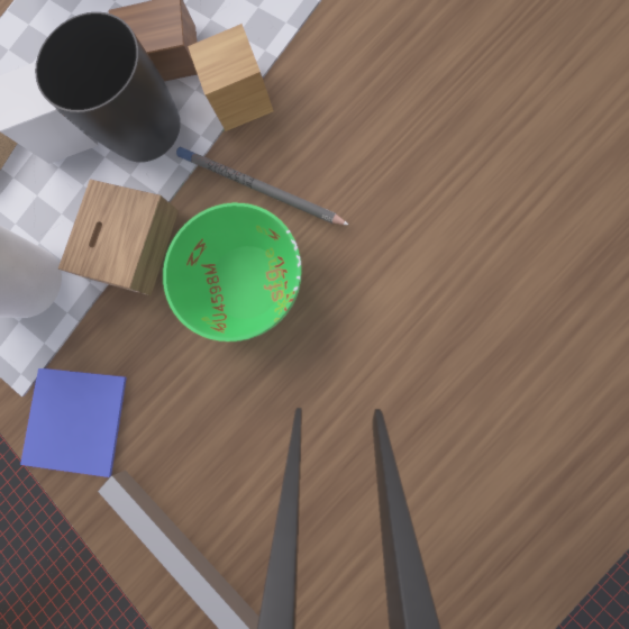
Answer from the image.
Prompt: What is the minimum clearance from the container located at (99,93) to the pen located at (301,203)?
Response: 0.3 inches

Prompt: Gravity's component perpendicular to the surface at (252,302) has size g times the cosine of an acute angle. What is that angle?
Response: 0°

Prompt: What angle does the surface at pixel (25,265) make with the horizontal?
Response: 83°

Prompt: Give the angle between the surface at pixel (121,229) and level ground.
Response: 0°

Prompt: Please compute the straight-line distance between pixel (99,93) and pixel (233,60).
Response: 4.4 inches

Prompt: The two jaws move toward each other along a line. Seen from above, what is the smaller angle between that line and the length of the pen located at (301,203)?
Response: 26°

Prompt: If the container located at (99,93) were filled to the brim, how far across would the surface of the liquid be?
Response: 2.6 inches

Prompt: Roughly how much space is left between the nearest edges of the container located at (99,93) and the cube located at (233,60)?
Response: 1.0 inches

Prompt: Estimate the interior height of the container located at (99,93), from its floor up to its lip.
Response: 2.5 inches

